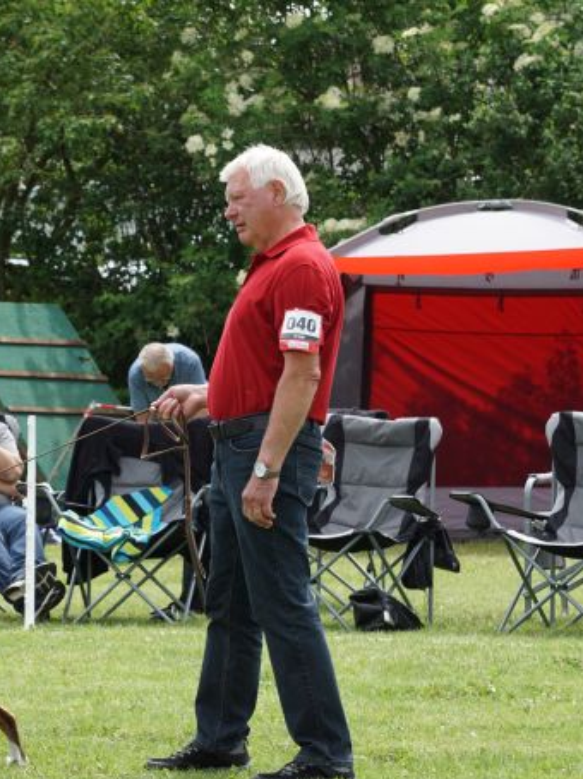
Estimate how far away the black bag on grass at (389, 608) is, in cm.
1546.6
